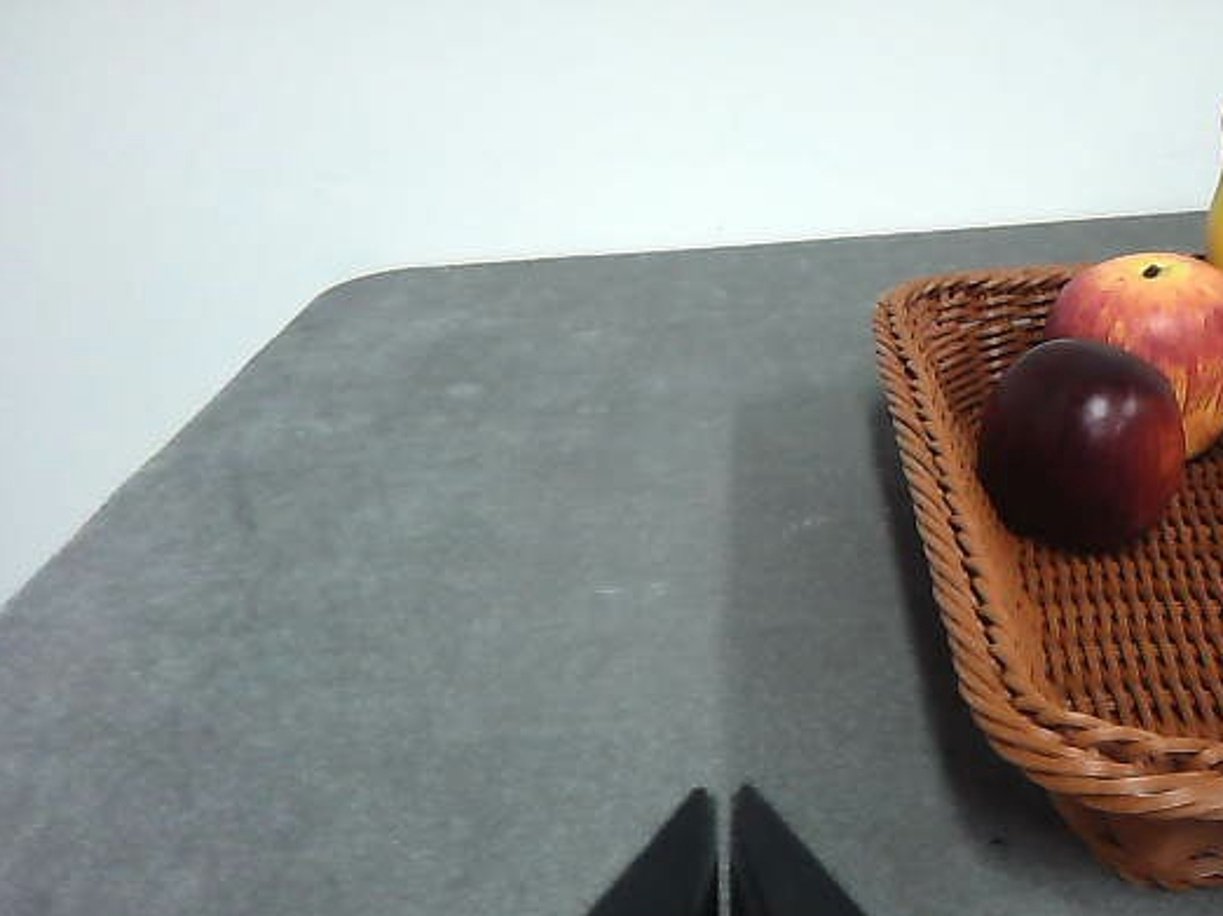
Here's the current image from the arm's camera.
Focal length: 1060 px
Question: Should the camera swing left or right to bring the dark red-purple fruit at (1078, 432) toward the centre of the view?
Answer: Right.

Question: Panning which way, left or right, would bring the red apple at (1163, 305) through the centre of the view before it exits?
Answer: Right.

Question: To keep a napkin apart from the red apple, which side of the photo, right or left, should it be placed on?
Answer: Left.

